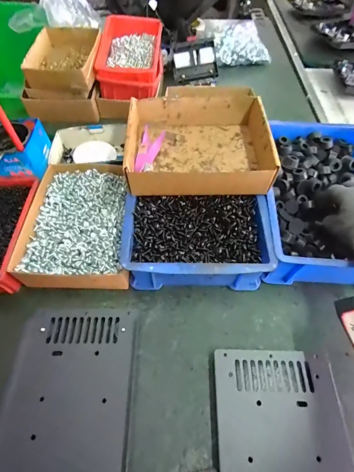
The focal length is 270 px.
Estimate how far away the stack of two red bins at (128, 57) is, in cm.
62.7
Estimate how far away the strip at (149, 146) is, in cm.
44.8
